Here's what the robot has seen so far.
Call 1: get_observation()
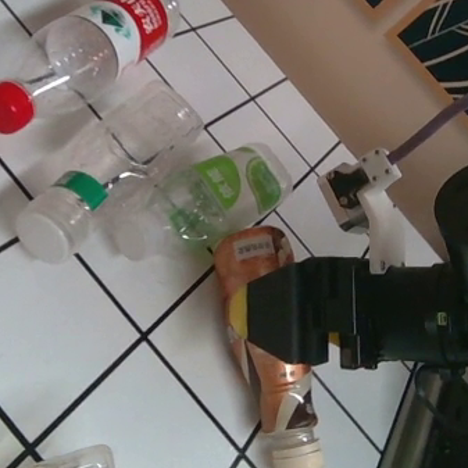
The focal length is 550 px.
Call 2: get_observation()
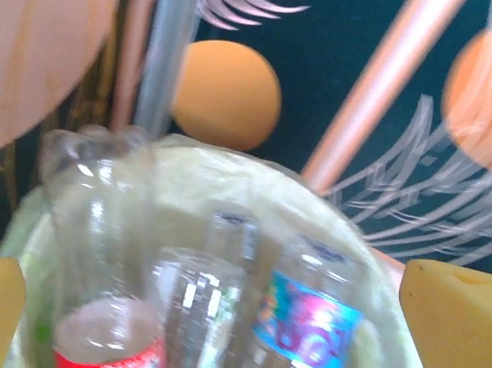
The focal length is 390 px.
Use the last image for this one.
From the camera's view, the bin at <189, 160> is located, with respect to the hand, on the left.
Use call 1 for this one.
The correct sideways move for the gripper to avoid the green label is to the left.
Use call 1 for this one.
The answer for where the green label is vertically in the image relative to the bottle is down.
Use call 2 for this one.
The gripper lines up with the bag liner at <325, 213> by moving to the right.
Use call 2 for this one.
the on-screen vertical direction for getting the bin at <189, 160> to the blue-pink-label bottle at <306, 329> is down
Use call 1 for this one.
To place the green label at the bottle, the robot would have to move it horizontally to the left in the image.
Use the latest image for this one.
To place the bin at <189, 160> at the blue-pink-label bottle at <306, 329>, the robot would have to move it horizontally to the right in the image.
